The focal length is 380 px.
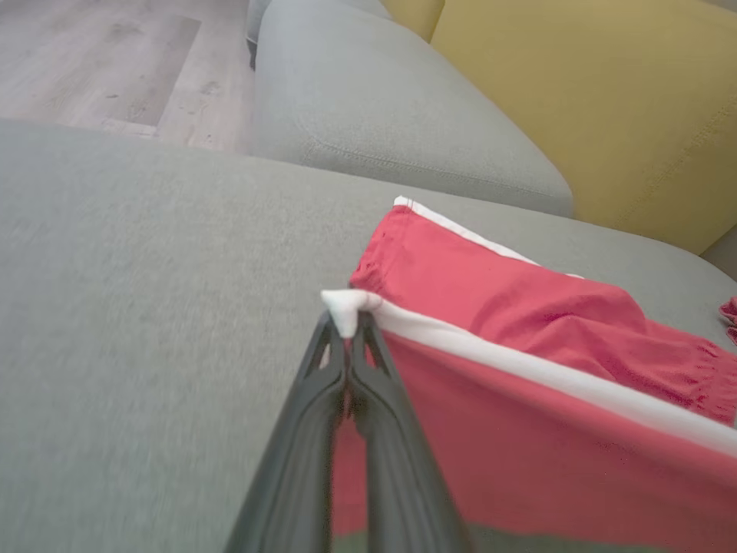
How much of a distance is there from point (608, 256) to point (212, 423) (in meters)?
0.467

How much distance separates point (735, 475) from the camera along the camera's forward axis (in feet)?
0.425

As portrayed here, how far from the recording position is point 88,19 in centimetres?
143.1

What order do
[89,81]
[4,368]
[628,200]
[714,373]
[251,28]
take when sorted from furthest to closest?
[251,28] > [89,81] > [628,200] > [714,373] > [4,368]

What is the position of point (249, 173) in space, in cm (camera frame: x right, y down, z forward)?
(-10.9, -9.4, 34.2)

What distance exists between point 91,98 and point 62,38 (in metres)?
0.488

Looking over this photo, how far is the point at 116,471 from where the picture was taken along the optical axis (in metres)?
0.145

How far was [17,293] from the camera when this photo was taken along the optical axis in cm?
18.3

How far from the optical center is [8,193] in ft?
0.768

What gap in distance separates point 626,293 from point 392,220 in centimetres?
19.5

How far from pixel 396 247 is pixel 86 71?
4.525ft

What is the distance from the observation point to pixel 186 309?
0.683ft

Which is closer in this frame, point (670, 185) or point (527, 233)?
point (527, 233)

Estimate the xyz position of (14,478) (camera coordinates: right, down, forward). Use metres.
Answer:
(-0.140, 0.080, 0.131)

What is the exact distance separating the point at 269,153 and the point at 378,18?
95.3 centimetres

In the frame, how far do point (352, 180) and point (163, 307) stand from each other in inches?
9.60

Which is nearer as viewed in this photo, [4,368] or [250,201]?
[4,368]

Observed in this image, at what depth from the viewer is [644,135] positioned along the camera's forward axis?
0.673 m

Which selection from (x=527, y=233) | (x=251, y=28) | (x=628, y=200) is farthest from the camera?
(x=251, y=28)

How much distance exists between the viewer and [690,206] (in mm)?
672

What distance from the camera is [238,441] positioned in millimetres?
169

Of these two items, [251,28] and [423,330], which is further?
[251,28]

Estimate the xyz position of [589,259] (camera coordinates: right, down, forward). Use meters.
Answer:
(0.245, -0.018, 0.429)
